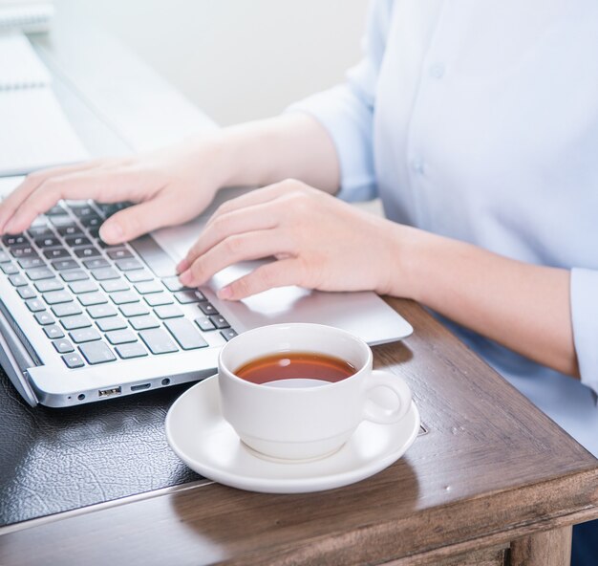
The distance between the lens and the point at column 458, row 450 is 811 millimeters.
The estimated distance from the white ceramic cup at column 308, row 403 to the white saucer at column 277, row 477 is 46 millimeters.
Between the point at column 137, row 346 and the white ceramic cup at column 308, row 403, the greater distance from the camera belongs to the point at column 137, row 346.
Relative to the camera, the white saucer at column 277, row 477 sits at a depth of 767 millimeters.
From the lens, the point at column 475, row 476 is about 790 millimeters away.
